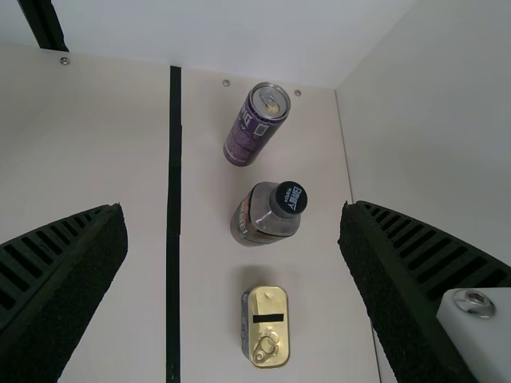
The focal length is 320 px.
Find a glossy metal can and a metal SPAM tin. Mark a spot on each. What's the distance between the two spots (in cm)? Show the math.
Glossy metal can: at (254, 132), depth: about 41.2 cm
Metal SPAM tin: at (272, 307), depth: about 41.8 cm
Gap in the image plane: about 23.4 cm
Depth gap = 41.8 - 41.2 = 0.6 cm
Distance = sqrt(gap in the image plane^2 + depth gap^2) = sqrt(23.4^2 + 0.6^2) = 23.4 cm
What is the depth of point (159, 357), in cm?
40.1
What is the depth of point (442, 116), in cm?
40.2
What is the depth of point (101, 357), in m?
0.382
